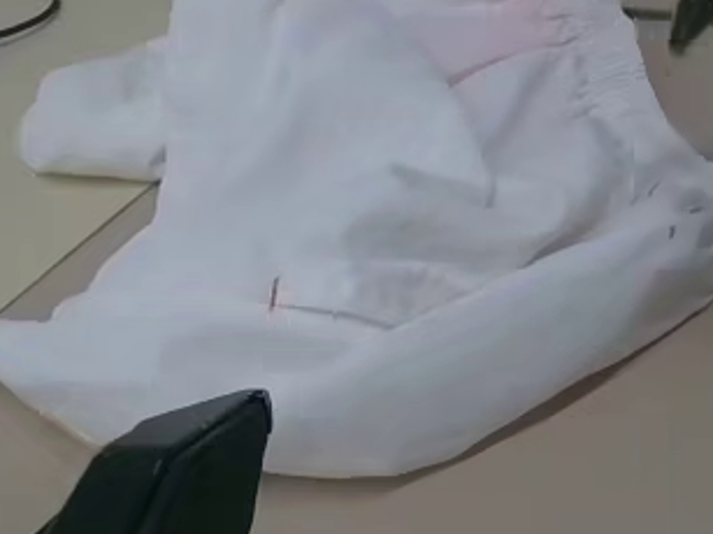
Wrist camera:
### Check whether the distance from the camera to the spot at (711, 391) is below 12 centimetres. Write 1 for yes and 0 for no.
0

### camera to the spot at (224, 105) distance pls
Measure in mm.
401

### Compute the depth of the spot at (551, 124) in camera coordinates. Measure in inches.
15.0

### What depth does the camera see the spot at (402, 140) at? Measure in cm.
35.7

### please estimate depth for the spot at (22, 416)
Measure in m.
0.333

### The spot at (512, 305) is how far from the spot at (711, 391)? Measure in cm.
6.9

